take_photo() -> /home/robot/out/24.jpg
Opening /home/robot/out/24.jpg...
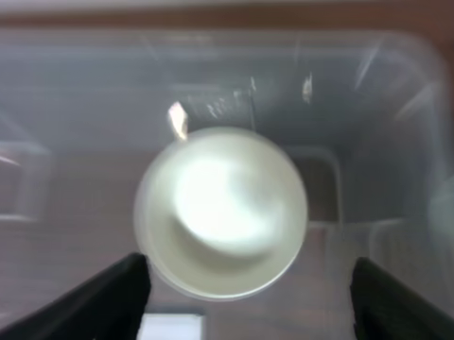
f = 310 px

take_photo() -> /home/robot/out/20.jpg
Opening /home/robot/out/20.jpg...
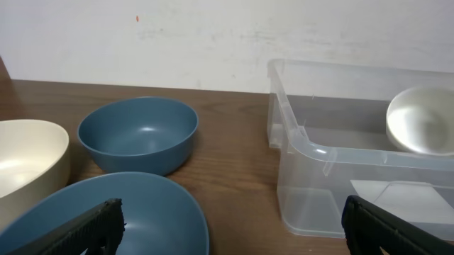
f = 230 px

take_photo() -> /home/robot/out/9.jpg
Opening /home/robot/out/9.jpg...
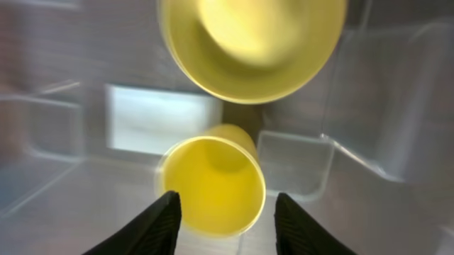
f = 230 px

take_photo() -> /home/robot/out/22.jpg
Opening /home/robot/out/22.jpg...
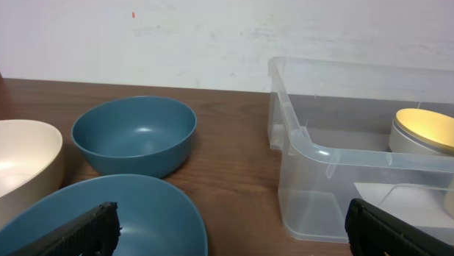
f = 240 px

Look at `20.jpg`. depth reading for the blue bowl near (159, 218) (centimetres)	25.7
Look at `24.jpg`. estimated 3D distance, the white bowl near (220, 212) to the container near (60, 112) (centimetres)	14.3
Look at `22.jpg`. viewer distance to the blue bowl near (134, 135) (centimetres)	40.5
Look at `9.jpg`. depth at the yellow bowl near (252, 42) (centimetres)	19.9
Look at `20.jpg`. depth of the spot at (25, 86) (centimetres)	56.1
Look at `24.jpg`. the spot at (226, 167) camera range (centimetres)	22.9
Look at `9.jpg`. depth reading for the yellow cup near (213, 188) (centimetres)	22.5
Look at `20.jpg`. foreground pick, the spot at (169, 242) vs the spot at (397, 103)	spot at (169, 242)
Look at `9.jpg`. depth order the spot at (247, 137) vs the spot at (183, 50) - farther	spot at (247, 137)
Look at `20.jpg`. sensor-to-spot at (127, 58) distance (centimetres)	56.3
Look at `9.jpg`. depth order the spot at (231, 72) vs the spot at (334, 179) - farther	spot at (334, 179)
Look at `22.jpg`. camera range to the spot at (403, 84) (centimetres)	42.0
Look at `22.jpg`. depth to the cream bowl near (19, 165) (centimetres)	33.2
